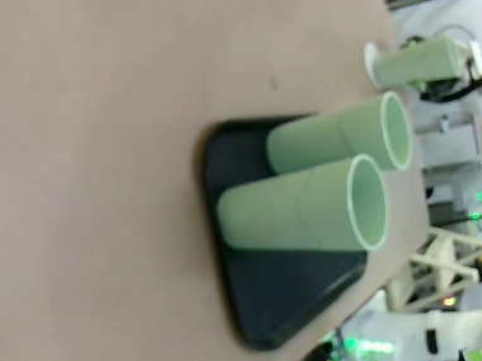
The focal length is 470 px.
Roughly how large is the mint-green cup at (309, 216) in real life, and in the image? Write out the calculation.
Real size ≈ 16.9 cm
Edge pixels: (224, 238), (387, 197)
Apparent size = √((387 − 224)² + (238 − 197)²) = 168 px
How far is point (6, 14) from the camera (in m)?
0.29
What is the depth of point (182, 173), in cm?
44.4
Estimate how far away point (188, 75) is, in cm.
46.3
